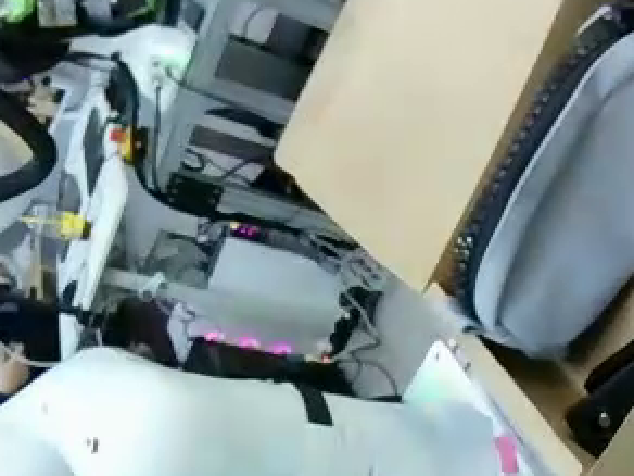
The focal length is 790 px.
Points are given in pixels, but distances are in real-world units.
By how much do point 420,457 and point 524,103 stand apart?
29.2 centimetres

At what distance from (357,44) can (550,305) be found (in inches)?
8.67

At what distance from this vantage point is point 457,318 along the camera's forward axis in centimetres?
42.0

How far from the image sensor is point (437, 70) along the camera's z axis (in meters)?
0.449

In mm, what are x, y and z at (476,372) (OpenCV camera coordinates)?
(84, 68, 403)

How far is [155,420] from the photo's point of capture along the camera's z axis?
1.560 feet

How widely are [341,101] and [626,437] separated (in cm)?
28.7

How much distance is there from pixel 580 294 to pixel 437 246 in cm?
8.3

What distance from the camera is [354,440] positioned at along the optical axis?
22.21 inches

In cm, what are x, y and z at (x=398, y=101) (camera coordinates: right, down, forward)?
(5.0, -8.3, 47.3)

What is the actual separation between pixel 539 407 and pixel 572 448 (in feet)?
0.095

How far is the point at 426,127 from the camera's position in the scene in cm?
45.1

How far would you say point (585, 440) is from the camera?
0.363 m

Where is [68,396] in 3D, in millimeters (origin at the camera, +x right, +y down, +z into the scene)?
(-160, 101, 485)

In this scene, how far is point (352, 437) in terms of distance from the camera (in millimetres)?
564

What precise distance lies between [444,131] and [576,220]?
0.315ft

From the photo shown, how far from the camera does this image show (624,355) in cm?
36.4

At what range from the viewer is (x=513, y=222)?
37.3 cm
